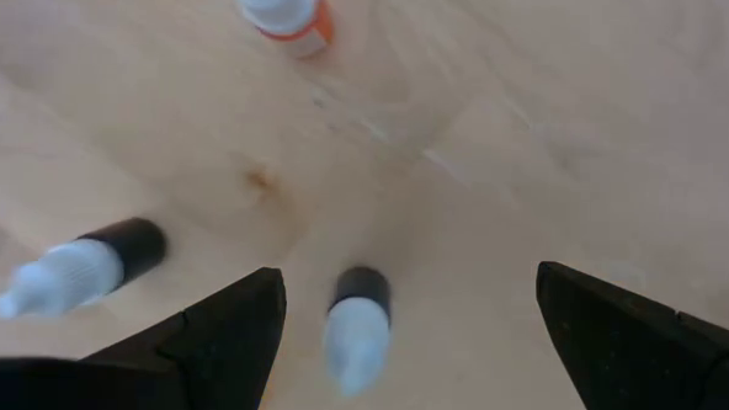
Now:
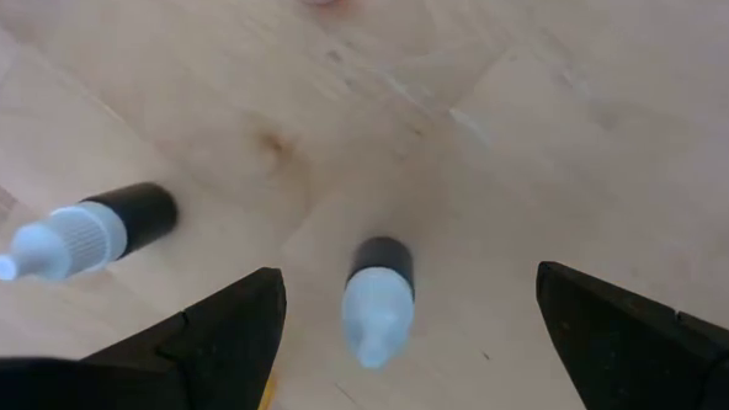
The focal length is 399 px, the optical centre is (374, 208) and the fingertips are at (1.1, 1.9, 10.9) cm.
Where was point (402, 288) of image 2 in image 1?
[380, 317]
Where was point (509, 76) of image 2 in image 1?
[477, 123]
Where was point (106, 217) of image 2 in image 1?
[100, 253]
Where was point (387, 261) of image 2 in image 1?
[365, 291]
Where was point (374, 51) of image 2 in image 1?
[354, 99]
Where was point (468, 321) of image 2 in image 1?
[444, 346]
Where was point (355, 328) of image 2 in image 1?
[337, 354]
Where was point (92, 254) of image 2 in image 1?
[86, 289]
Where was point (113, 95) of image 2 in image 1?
[106, 138]
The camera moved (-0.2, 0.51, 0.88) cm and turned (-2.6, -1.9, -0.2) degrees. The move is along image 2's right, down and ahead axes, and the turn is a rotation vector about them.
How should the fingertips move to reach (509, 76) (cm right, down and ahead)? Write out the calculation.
Match in image 1: (477, 123)
Lens distortion: small
Corrected for the turn = (477, 123) rotated by (2.6, 1.9, 0.2) degrees = (493, 103)
Shift in y = 103 - 76 = 27 px
Pixels from centre = 103 - 208 = -105 px
Depth = (focal length * move down - pixels from centre * move ahead) / shift = (399 * 0.51 - (-105) * 0.88) / 27 = (203.49 - (-92.4)) / 27 = 295.89 / 27 = 11.0 cm
Right of the camera = (x - centre x) * depth / focal length = (509 - 374) * 11.0 / 399 = 3.7 cm
Down from the camera = (y - centre y) * depth / focal length = (76 - 208) * 11.0 / 399 = -3.6 cm
From the fingertips = (right, down, depth) - fingertips = (3.7, -3.6, 11.0) - (1.1, 1.9, 10.9) = (2.6, -5.5, 0.1) cm
Between the fingers? no
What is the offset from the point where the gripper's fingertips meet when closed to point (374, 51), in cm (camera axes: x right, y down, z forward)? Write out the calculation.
Match in image 1: (354, 99)
Lens distortion: small
Corrected for the turn = (354, 99) rotated by (2.6, 1.9, 0.2) degrees = (367, 79)
Shift in y = 79 - 51 = 28 px
Pixels from centre = 79 - 208 = -129 px
Depth = (focal length * move down - pixels from centre * move ahead) / shift = (399 * 0.51 - (-129) * 0.88) / 28 = (203.49 - (-113.52)) / 28 = 317.01 / 28 = 11.3 cm
Right of the camera = (x - centre x) * depth / focal length = (374 - 374) * 11.3 / 399 = 0.0 cm
Down from the camera = (y - centre y) * depth / focal length = (51 - 208) * 11.3 / 399 = -4.4 cm
From the fingertips = (right, down, depth) - fingertips = (0.0, -4.4, 11.3) - (1.1, 1.9, 10.9) = (-1.1, -6.3, 0.4) cm
Between the fingers? no
